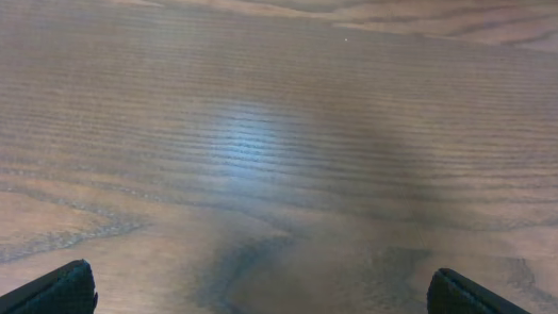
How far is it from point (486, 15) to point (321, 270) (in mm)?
282

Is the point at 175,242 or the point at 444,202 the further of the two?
the point at 444,202

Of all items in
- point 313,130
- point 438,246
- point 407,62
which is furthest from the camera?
point 407,62

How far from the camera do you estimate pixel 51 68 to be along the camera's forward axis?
231 mm

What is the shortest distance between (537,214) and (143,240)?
0.779 ft

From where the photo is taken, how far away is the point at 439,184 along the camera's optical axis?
22.3 centimetres

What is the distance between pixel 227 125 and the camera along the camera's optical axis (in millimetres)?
225

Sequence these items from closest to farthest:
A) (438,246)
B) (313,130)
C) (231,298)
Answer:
1. (231,298)
2. (438,246)
3. (313,130)

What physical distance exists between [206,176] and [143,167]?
3.8 centimetres

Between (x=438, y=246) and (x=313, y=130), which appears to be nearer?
(x=438, y=246)

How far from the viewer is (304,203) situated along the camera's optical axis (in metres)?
0.205

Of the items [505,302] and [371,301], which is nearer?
[505,302]

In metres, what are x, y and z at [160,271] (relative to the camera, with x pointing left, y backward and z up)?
(0.062, -0.175, -0.060)

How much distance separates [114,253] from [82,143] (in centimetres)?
7.5

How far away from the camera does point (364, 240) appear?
0.198m

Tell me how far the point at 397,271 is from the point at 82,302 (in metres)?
0.159

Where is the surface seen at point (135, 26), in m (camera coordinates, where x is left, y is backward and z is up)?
(0.110, -0.260, 0.101)

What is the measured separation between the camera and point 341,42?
0.916ft

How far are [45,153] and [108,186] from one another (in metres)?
0.046

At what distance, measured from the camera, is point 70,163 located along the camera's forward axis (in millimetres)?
198

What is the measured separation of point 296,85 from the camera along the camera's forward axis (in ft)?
0.820

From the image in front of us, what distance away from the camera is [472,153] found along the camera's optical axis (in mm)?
239

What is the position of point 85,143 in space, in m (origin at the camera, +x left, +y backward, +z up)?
(0.119, -0.206, 0.009)
